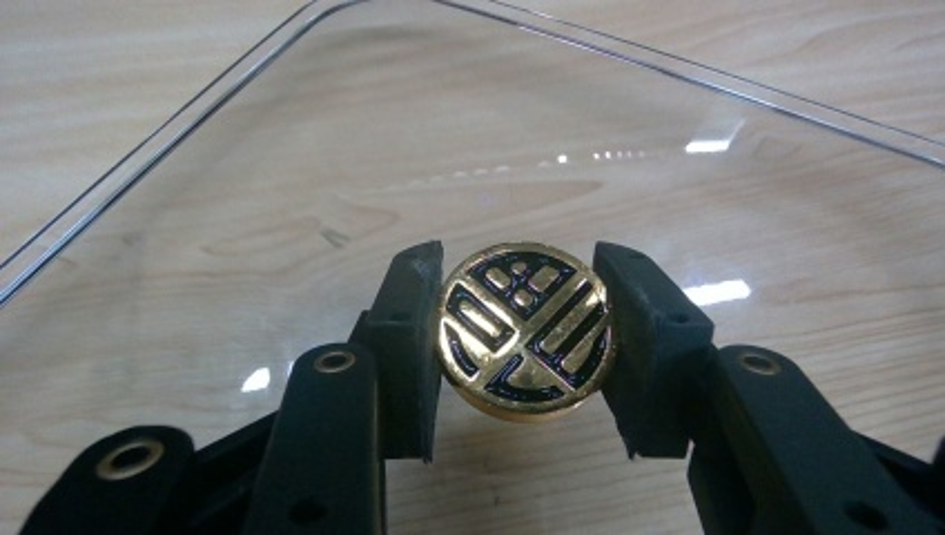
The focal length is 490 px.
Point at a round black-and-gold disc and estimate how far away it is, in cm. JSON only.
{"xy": [522, 322], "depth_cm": 9.0}
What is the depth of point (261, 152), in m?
0.174
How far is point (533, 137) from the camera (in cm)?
18.3
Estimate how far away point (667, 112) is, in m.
0.193
